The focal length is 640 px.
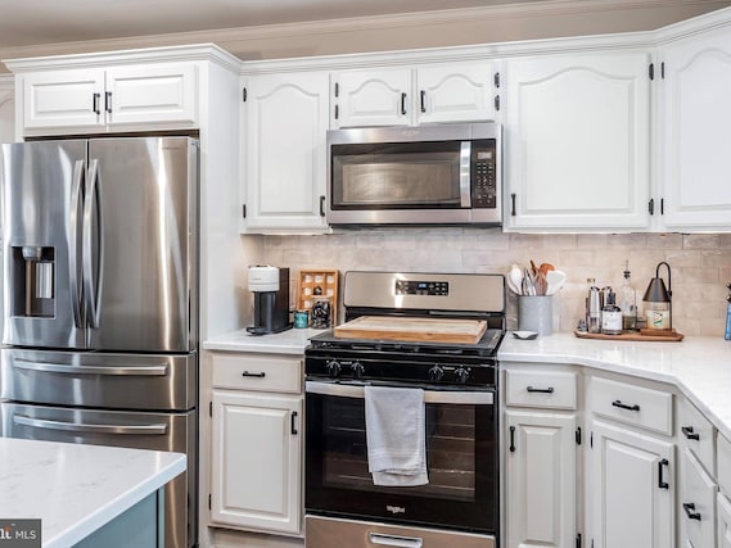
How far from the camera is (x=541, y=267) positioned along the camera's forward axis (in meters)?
2.98

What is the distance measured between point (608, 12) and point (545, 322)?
1474 millimetres

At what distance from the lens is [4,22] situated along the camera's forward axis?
11.2 feet

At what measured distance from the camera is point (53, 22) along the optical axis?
3398 mm

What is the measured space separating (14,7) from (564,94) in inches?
106

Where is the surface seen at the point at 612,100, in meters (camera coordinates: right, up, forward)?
(1.04, 0.73, 2.70)

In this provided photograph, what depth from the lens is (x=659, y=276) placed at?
116 inches

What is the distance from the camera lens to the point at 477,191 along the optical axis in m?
2.76

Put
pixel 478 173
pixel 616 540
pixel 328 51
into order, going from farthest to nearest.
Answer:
pixel 328 51
pixel 478 173
pixel 616 540

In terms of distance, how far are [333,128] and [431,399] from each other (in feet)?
4.42

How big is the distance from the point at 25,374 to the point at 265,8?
2.07m

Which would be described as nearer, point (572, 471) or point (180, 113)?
point (572, 471)

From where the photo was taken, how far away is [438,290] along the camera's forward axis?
3.09 m

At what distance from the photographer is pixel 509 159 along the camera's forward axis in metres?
2.82

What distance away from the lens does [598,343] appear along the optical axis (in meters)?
2.70

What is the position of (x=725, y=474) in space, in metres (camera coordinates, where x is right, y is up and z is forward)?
(0.86, -0.48, 1.54)

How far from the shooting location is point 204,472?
285cm

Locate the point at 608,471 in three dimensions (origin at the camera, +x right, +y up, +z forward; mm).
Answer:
(874, -712, 2309)

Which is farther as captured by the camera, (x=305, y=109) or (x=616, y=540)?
(x=305, y=109)

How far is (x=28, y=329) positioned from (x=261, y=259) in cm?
115

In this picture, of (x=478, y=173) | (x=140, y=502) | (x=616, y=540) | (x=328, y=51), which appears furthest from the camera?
(x=328, y=51)

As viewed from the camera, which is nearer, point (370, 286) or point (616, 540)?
point (616, 540)

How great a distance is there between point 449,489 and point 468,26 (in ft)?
7.18
